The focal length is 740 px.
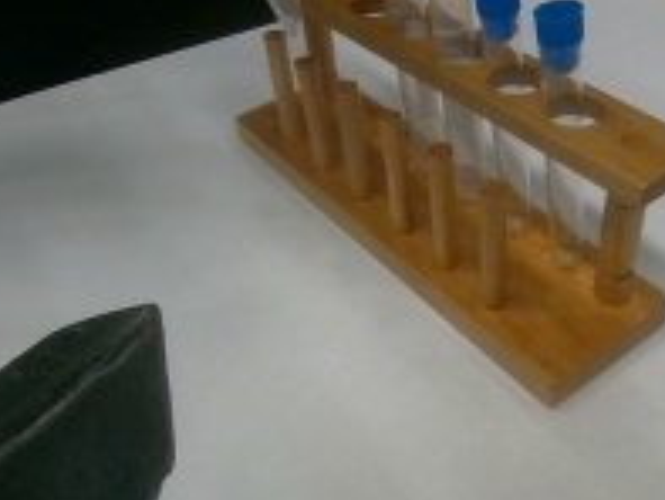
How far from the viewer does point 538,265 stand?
0.972 feet

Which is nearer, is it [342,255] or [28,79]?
[342,255]

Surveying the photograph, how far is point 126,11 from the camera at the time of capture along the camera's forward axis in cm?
111.7

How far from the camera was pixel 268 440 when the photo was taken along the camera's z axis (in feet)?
0.885

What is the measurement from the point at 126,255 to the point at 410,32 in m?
0.167

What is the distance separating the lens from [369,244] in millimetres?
335

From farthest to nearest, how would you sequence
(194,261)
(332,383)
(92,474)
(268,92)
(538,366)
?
1. (268,92)
2. (194,261)
3. (332,383)
4. (538,366)
5. (92,474)

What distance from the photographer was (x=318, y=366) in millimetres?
293

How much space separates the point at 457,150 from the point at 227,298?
4.66 inches

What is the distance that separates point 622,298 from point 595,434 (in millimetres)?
55

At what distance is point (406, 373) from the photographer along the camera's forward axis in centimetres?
28.3

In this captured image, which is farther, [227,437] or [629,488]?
[227,437]

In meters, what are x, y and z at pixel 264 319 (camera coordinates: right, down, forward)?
(-0.027, 0.030, 0.317)

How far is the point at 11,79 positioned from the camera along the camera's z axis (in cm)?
116.8

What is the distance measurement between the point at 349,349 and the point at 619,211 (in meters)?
0.119

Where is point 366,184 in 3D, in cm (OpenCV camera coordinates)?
(1.7, -2.9, 33.8)

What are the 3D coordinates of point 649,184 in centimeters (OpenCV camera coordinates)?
(9.8, -2.1, 21.7)

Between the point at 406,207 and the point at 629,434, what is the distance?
13.0cm

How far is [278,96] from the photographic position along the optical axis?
37.3 centimetres

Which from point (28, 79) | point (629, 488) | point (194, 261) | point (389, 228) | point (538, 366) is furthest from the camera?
point (28, 79)

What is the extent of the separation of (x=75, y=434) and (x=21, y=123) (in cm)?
43.9

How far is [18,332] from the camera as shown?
0.333 metres

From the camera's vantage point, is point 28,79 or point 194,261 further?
point 28,79
